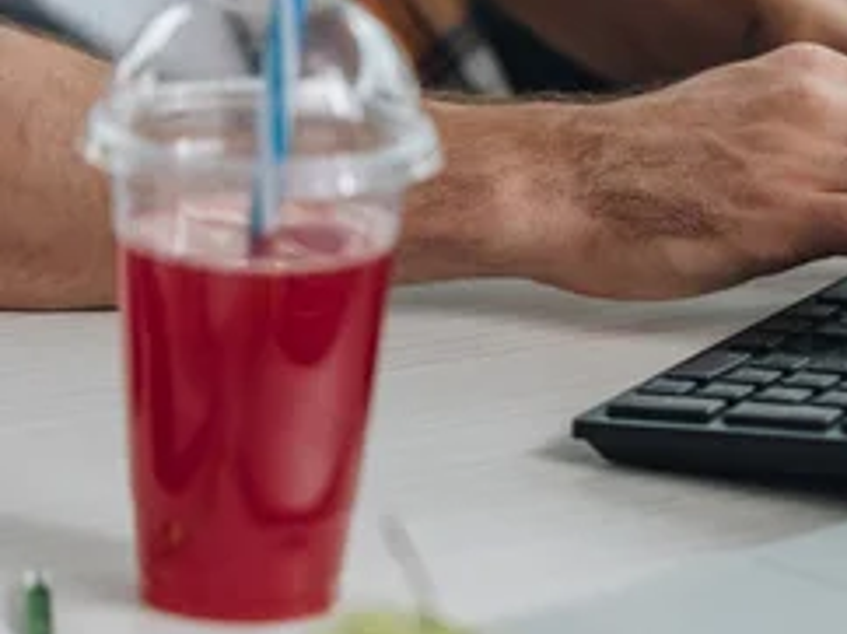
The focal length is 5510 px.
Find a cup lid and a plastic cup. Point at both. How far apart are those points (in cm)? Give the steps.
Cup lid: pixel (222, 99), depth ≈ 160.2 cm
Plastic cup: pixel (246, 302), depth ≈ 156.0 cm
Offset in the image plane ≈ 5.9 cm
Depth offset = 160.2 - 156.0 = 4.2 cm
Total distance = √(offset in the image plane² + depth offset²) = √(5.9² + 4.2²) = 7.2 cm
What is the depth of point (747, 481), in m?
1.72
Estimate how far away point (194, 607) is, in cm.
160.4
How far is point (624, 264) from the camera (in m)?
1.89
